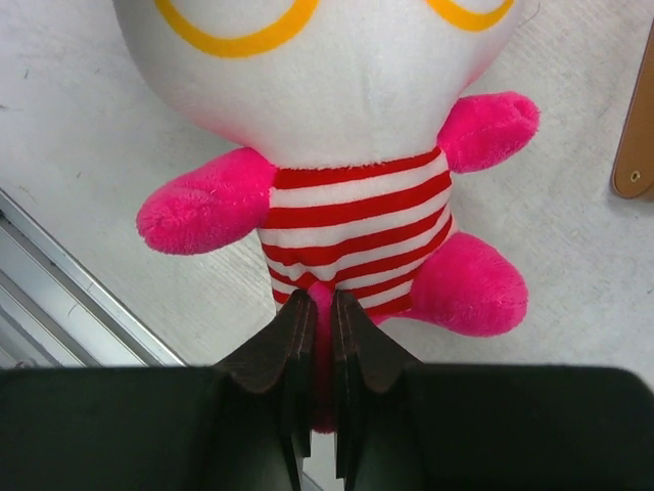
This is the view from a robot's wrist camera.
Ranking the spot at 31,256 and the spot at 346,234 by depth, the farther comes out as the spot at 31,256.
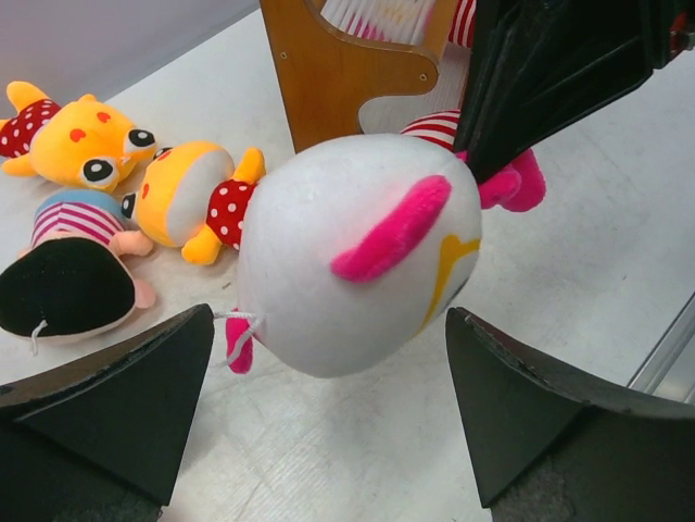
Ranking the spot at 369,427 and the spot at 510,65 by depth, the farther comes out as the spot at 369,427.
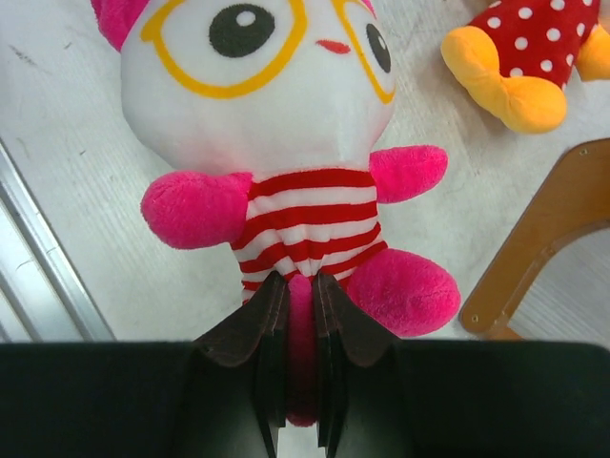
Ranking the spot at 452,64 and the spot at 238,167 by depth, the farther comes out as the spot at 452,64.
